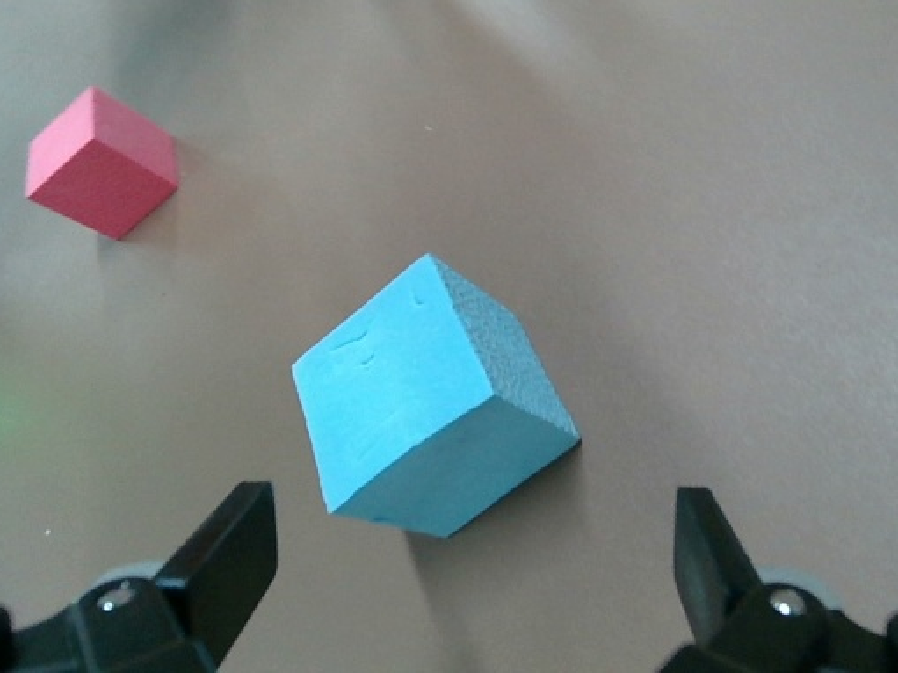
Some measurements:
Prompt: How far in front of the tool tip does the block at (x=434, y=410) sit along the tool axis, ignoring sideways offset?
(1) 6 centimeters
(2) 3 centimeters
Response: (2)

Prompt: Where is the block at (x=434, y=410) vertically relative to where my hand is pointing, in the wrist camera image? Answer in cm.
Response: Up 1 centimeter

